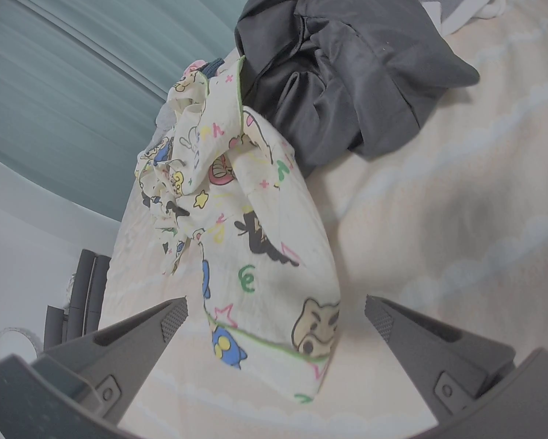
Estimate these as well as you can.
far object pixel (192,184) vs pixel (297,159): Pixel (192,184)
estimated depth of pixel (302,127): 15.1cm
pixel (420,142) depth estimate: 11.3cm
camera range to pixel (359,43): 8.4cm
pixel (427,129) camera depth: 11.1cm
